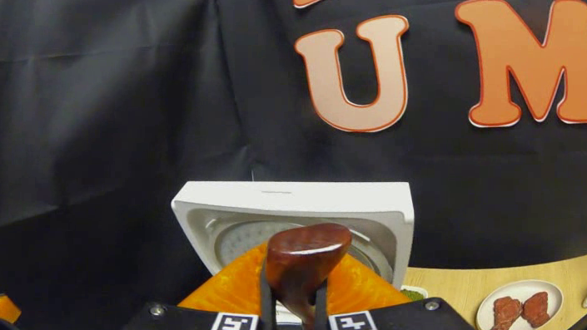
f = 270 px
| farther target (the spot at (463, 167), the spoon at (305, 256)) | the spot at (463, 167) |
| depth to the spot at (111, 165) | 62.4 centimeters |
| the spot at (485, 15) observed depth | 38.6 centimeters |
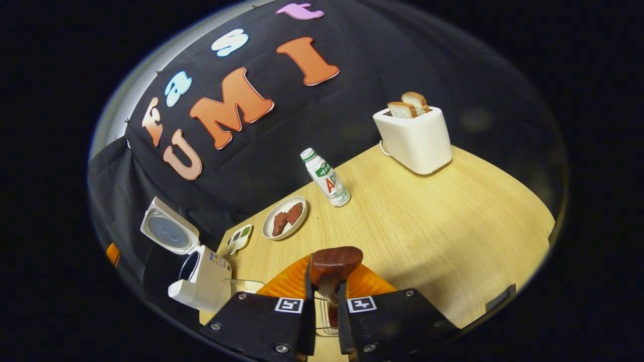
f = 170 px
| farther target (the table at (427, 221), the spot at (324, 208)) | the spot at (324, 208) |
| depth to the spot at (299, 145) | 68.9 centimeters |
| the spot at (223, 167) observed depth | 75.1 centimeters |
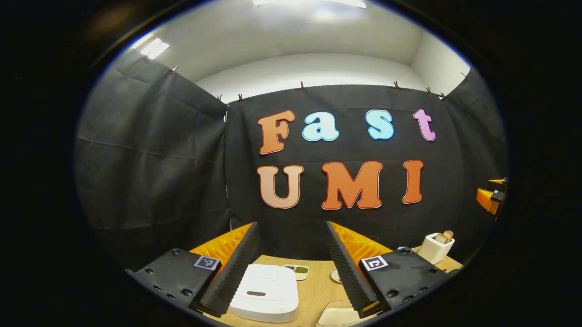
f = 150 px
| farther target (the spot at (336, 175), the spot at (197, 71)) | the spot at (197, 71) |
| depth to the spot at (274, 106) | 104.9 centimeters |
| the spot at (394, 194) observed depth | 67.1 centimeters |
